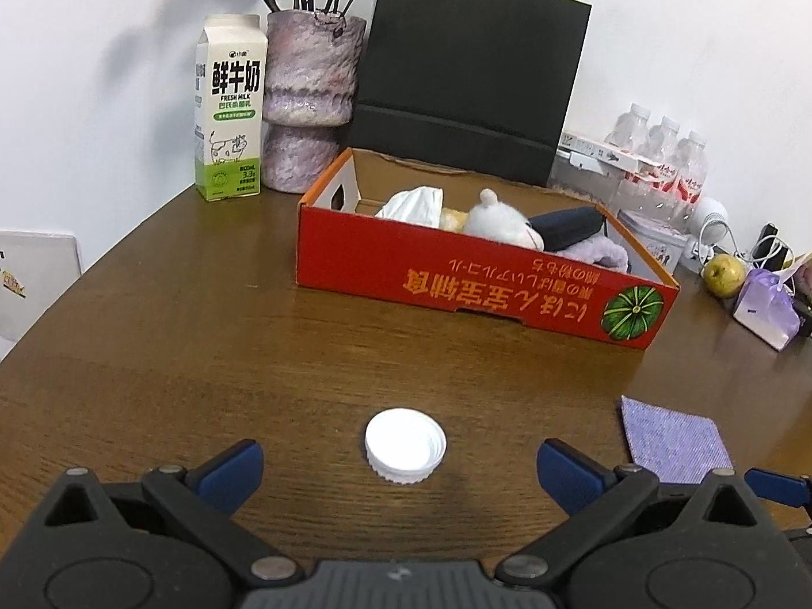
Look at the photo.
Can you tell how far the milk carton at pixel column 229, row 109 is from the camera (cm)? approx. 41.7 cm
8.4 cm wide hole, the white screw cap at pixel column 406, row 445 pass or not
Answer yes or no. yes
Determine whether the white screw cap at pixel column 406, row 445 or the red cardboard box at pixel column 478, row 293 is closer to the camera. the white screw cap
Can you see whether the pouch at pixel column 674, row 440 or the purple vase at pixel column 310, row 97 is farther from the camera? the purple vase
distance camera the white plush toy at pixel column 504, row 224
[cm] approx. 30.5 cm
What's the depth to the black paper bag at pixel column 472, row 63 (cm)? approx. 42.6 cm
